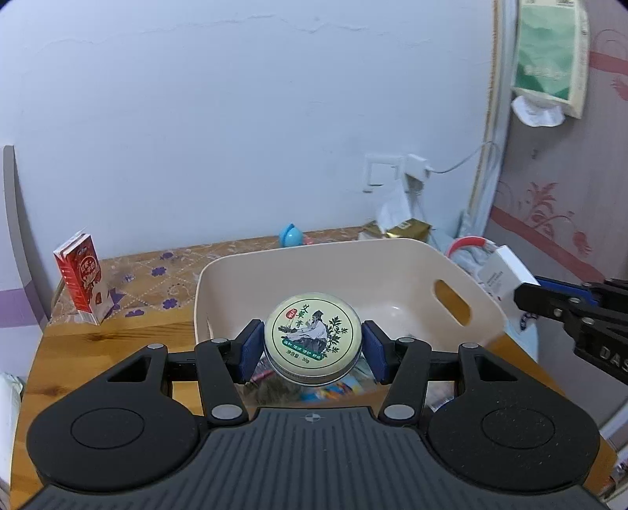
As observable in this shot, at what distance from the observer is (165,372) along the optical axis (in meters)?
0.079

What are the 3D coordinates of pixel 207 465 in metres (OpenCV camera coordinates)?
(-0.020, 0.039, 0.042)

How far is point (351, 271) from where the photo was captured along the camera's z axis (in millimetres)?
393

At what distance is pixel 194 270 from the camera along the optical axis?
0.503 m

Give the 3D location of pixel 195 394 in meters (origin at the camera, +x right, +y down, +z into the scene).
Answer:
(-0.135, 0.157, 0.289)

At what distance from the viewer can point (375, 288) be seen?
0.421 metres

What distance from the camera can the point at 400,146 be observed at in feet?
2.091

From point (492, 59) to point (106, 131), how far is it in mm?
972

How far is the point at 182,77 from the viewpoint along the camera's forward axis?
1.370 ft

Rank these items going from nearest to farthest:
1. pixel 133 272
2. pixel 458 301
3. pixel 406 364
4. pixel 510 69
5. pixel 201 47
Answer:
pixel 406 364 → pixel 458 301 → pixel 201 47 → pixel 133 272 → pixel 510 69

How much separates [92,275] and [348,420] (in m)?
0.438

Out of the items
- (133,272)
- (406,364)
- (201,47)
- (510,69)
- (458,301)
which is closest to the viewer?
(406,364)

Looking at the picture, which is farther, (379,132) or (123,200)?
(379,132)

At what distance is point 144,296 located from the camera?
426mm

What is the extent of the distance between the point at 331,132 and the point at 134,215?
17.45 inches

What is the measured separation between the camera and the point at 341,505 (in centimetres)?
3.5

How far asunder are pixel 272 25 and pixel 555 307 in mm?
589

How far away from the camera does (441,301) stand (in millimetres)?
380

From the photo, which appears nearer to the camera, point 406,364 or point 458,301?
point 406,364

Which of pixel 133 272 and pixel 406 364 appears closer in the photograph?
pixel 406 364

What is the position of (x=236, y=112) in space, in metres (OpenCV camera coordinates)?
(-0.146, -0.273, 0.489)

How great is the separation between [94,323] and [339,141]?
579 millimetres

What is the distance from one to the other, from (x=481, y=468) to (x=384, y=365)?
0.064 meters
